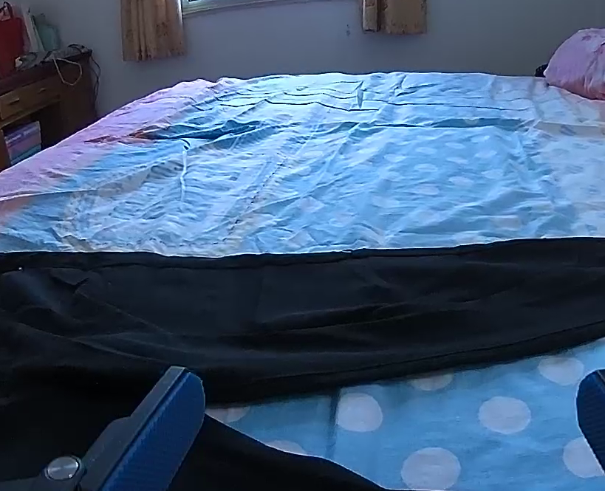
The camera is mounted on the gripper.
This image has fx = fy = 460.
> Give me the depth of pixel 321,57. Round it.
222 centimeters
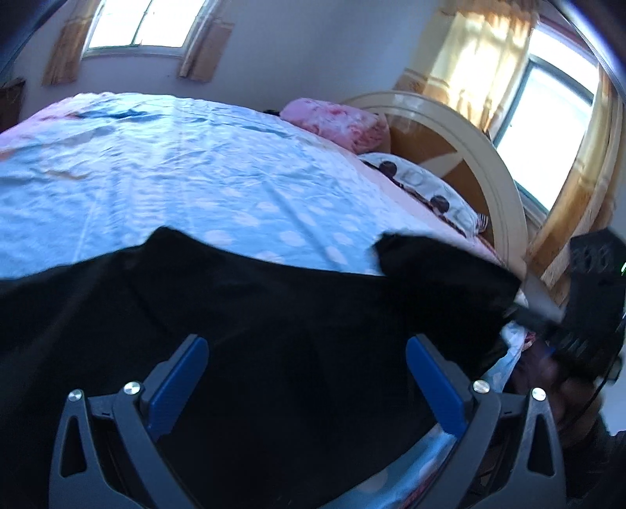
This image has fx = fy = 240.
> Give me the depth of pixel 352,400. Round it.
15 centimeters
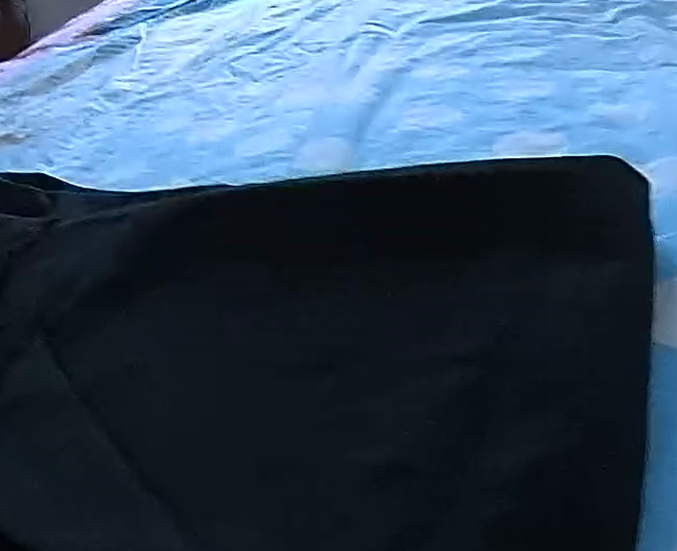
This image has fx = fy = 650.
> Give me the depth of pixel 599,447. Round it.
12 centimeters
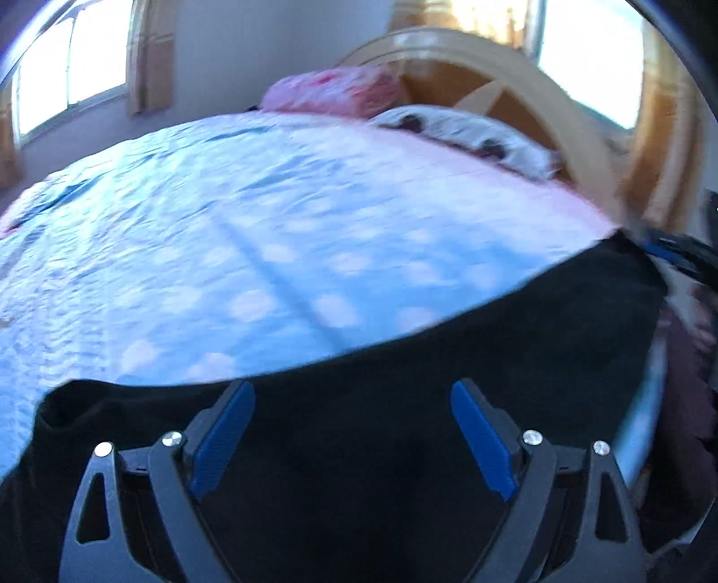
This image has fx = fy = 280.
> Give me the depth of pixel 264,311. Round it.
18 centimeters
